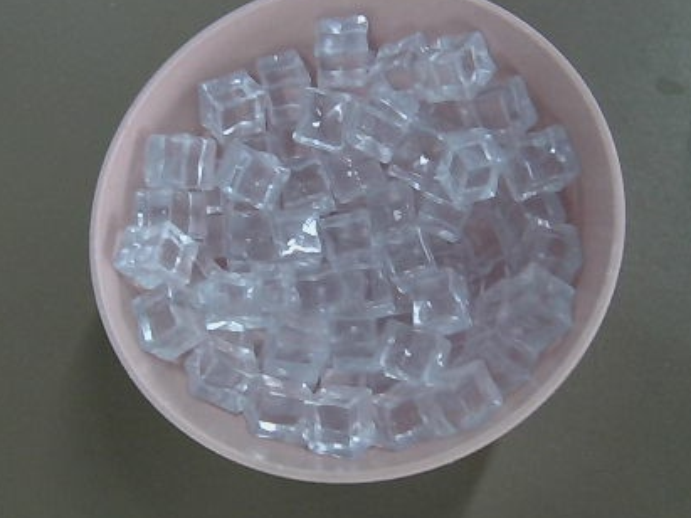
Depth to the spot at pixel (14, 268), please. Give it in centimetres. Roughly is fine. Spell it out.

forty-one centimetres

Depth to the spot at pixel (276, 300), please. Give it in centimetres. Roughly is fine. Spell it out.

thirty-three centimetres

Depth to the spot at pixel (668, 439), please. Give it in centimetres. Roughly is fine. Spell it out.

thirty-four centimetres

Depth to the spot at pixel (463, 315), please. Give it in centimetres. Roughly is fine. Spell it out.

thirty-two centimetres

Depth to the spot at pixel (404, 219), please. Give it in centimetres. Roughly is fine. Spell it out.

thirty-three centimetres

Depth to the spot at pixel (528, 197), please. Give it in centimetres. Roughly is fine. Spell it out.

thirty-two centimetres

